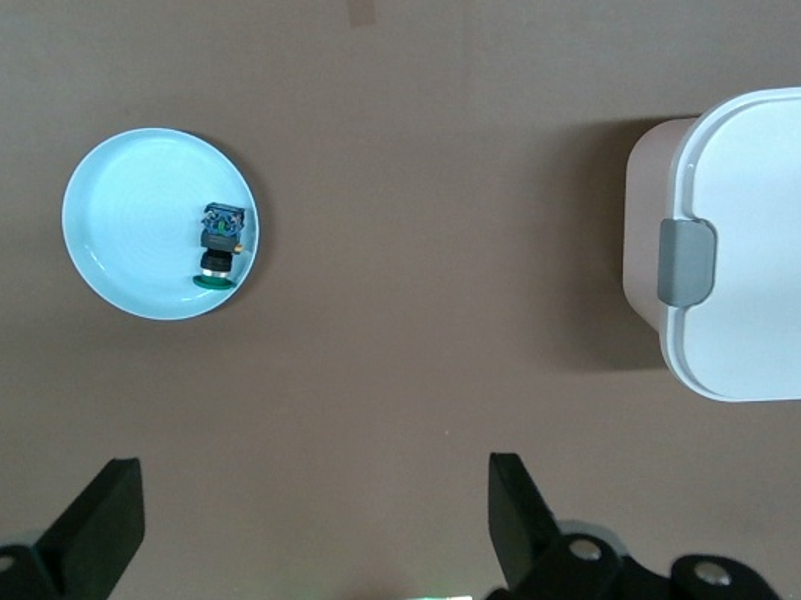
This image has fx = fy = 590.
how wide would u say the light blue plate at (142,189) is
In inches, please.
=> I'd put it at 7.3 in.
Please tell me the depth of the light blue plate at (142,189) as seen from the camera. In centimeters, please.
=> The depth is 56.0 cm.
